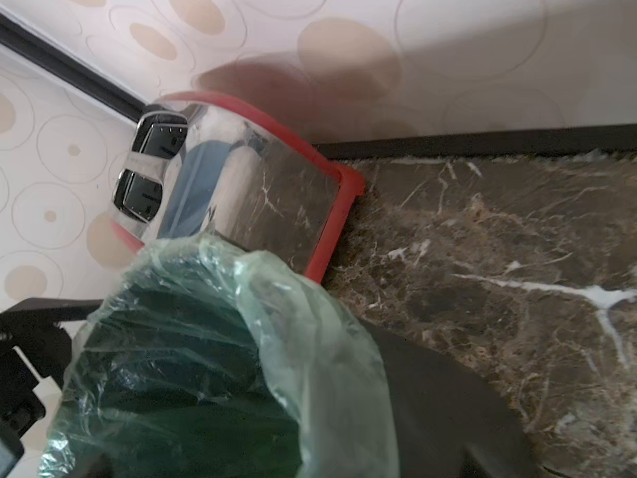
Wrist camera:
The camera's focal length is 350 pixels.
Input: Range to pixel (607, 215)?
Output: About 27.6 cm.
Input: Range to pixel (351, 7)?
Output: About 30.0 cm.
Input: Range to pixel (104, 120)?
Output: About 60.0 cm.
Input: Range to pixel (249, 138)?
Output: About 31.1 cm.
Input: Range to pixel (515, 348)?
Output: About 28.0 cm.
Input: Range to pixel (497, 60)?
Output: About 30.3 cm.
